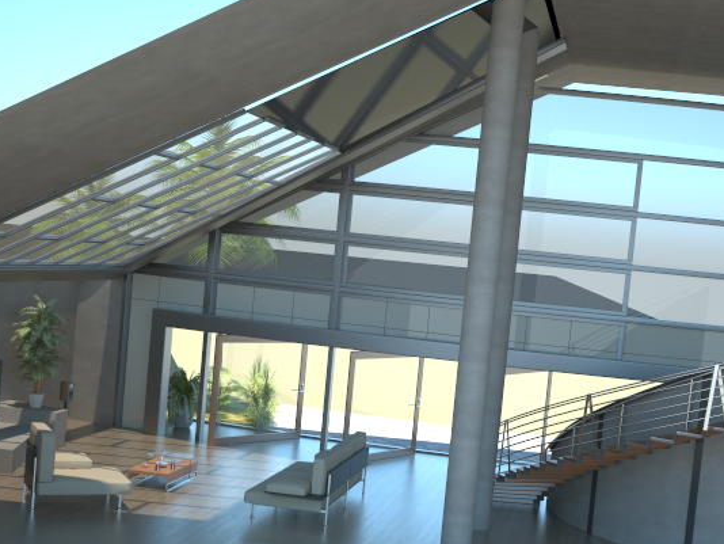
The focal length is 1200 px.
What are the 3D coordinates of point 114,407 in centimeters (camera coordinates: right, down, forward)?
(-455, 252, 2276)

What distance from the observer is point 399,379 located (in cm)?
2176

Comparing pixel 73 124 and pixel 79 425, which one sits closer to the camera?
pixel 73 124

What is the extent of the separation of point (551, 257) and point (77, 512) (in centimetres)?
880

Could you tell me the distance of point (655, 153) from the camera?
65.7 feet

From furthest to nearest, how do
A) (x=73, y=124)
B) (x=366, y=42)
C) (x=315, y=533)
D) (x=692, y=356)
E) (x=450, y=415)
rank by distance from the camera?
(x=450, y=415) > (x=692, y=356) > (x=315, y=533) > (x=366, y=42) > (x=73, y=124)

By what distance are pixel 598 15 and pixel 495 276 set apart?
4.20 m

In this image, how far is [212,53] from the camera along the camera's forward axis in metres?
12.3

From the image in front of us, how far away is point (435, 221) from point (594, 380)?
2127cm

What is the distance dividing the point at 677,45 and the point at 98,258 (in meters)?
9.90

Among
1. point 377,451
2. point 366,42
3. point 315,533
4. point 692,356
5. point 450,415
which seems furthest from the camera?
point 450,415

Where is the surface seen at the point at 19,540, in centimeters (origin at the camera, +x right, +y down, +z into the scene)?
(-393, 311, 1421)

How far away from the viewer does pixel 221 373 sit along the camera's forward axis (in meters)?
21.5

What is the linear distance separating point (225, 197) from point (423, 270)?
3.60 metres

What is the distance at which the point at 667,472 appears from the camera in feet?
51.4

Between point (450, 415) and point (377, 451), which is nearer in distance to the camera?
point (377, 451)

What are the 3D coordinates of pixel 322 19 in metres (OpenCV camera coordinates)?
(-0.39, -2.56, 12.54)

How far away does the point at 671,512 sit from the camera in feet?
51.1

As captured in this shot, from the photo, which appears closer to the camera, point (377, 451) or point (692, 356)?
point (692, 356)

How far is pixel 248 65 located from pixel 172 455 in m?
7.43

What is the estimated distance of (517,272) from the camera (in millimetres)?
20377

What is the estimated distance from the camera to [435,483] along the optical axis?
19626 mm

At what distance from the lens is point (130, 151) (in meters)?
14.7
